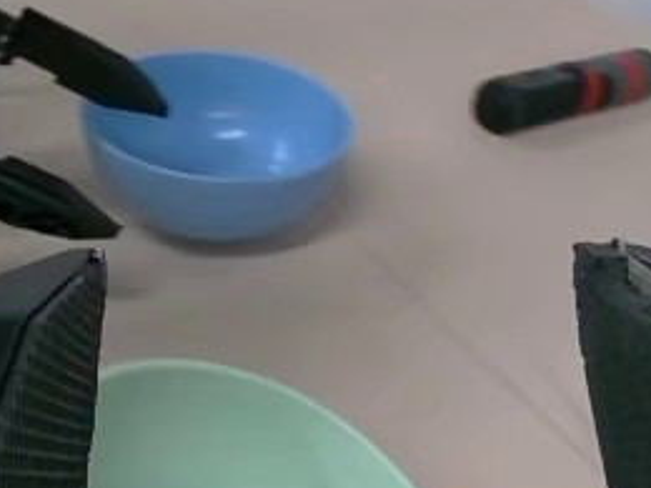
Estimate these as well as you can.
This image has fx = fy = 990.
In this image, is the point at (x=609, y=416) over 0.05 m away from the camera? yes
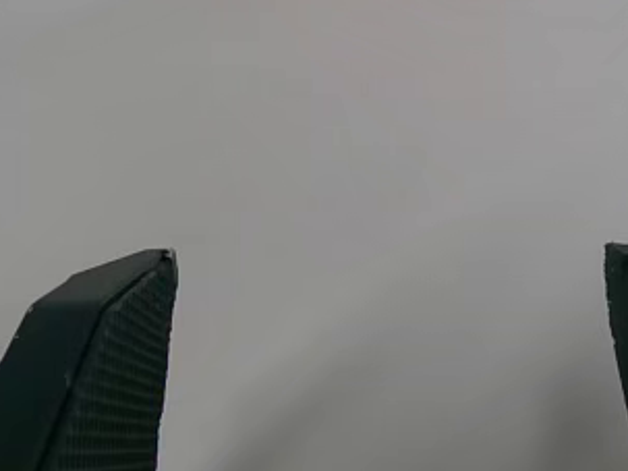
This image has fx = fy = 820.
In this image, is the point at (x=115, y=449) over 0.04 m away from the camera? yes
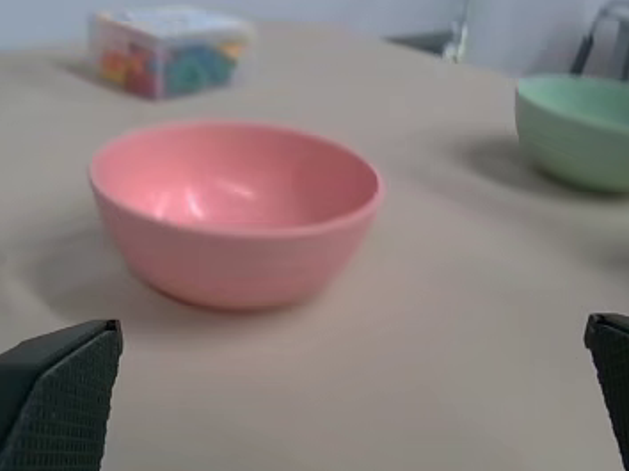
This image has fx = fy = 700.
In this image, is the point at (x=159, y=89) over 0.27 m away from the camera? yes
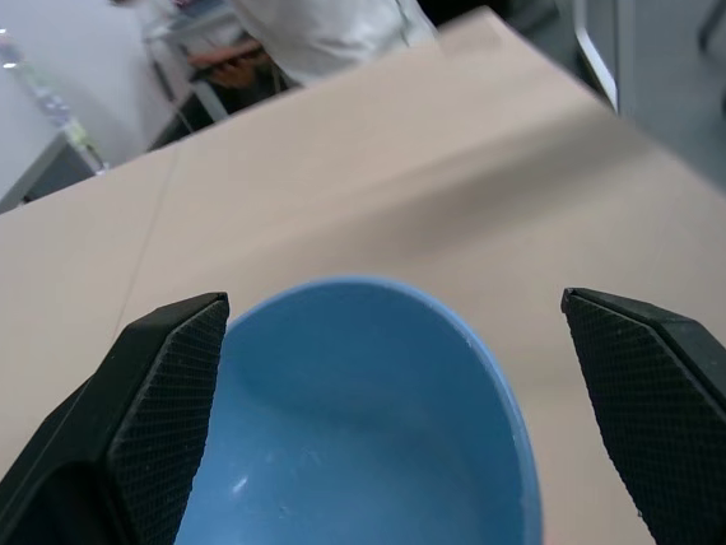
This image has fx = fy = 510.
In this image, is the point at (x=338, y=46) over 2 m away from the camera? no
